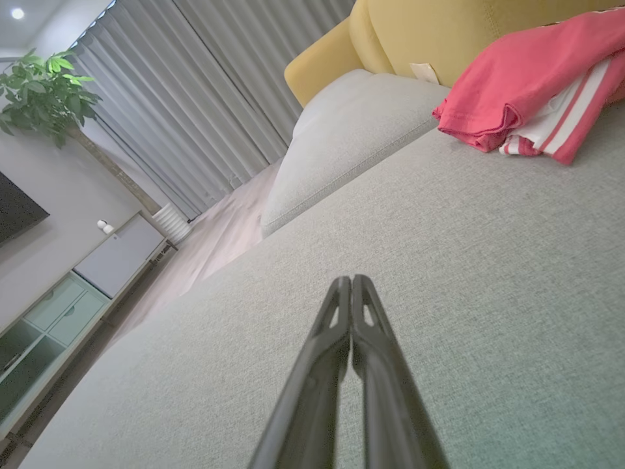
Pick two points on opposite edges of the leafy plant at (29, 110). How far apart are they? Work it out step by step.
True size ≈ 81.2 cm
Edge pixels: (1, 130), (80, 75)
Size in pixels = sqrt((80 - 1)^2 + (130 - 75)^2) = 96 px
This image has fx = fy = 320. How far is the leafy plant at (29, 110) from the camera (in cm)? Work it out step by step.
Depth = focal length * true size / size in pixels = 320 * 81.2 / 96 = 270.7 cm
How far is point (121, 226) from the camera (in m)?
2.685
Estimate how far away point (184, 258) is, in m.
2.714
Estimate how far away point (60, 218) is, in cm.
262.0
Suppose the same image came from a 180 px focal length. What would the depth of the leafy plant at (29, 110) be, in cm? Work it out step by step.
Depth = focal length * true size / size in pixels = 180 * 81.2 / 96 = 152.2 cm
